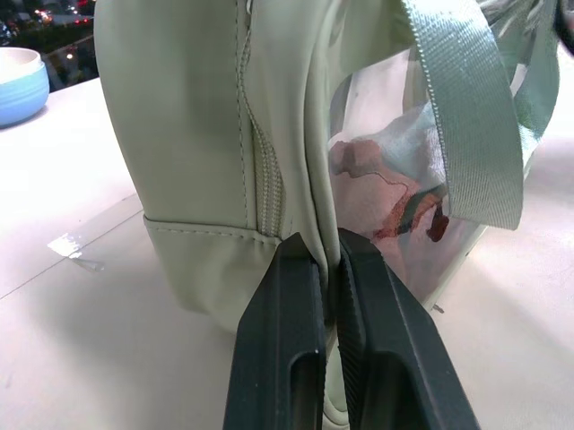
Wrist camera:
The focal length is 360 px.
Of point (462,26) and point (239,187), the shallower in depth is point (462,26).
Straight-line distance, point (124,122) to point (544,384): 188 mm.
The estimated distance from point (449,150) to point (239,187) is 61 mm.
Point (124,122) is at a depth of 111 mm.
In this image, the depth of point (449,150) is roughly 87 mm.
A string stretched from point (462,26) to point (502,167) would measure 38 mm.
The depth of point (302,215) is 74 mm.
